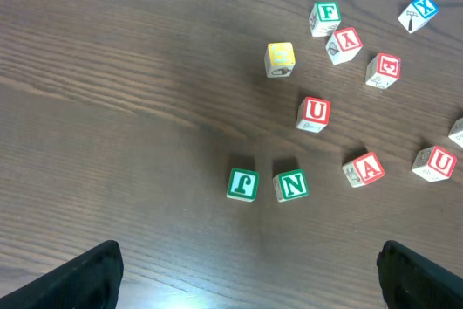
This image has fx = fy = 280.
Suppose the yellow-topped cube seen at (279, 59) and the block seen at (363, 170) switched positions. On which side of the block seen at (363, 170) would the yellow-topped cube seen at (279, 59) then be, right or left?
Right.

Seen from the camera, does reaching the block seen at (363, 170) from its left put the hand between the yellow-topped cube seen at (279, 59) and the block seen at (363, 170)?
Yes.

